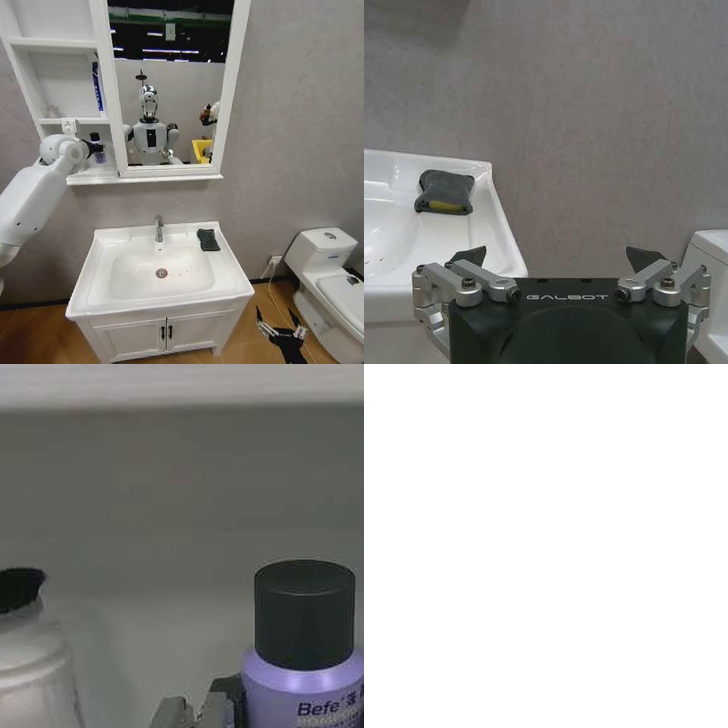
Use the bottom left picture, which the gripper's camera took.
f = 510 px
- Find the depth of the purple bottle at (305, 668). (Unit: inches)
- 6.3in
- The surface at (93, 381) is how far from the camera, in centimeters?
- 14.7cm
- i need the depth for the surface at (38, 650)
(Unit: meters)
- 0.200m
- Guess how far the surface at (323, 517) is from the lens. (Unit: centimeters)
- 22.6cm
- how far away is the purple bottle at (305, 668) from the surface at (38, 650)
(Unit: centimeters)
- 10.1cm
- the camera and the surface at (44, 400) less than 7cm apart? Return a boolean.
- False
